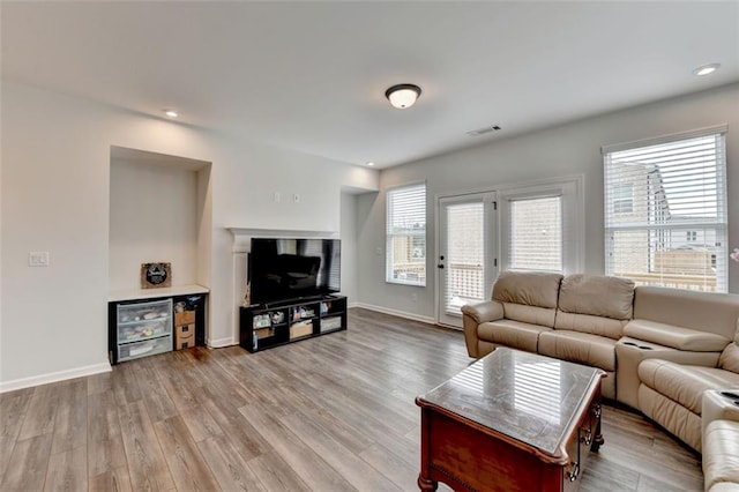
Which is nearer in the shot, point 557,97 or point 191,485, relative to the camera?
point 191,485

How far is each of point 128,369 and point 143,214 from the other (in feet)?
6.18

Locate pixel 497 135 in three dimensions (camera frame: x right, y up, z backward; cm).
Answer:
(166, 144, -412)

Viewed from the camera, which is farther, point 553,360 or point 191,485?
point 553,360

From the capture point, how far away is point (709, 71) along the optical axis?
2.59 m

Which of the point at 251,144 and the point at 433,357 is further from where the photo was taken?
the point at 251,144

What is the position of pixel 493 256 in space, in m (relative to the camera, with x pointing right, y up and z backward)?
(1.72, -0.15, -4.38)

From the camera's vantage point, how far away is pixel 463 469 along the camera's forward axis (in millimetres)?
1418

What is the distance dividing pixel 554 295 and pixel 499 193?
155 centimetres

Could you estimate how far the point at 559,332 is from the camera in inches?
119

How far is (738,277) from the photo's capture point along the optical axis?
2.74 meters

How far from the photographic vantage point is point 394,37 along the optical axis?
2.17 meters

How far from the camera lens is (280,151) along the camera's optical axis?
14.8ft

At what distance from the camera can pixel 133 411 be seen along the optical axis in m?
2.42

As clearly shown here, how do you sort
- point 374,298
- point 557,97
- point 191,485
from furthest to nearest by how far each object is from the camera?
point 374,298
point 557,97
point 191,485

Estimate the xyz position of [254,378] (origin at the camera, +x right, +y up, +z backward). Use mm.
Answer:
(-1105, -1272, -3037)

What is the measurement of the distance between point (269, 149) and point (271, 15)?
8.39 ft

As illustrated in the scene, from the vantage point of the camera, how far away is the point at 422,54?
2361mm

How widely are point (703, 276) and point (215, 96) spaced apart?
4.87 meters

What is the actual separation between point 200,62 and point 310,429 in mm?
2863

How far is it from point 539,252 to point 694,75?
2084 mm

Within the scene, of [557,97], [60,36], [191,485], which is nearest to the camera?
[191,485]

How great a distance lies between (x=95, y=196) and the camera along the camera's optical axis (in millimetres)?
3162
